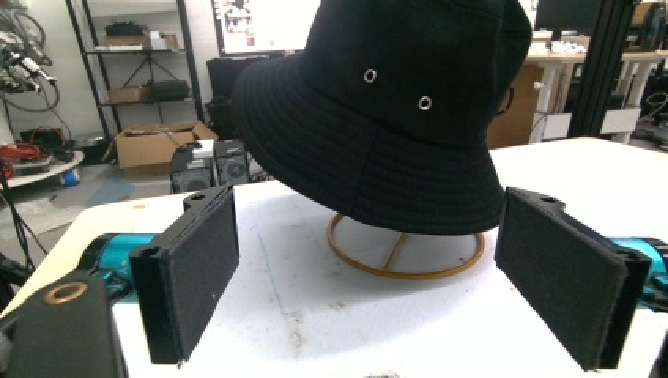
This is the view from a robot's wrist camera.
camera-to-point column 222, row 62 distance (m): 2.77
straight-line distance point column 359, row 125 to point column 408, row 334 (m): 0.15
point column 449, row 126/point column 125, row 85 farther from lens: point column 125, row 85
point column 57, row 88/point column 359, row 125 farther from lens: point column 57, row 88
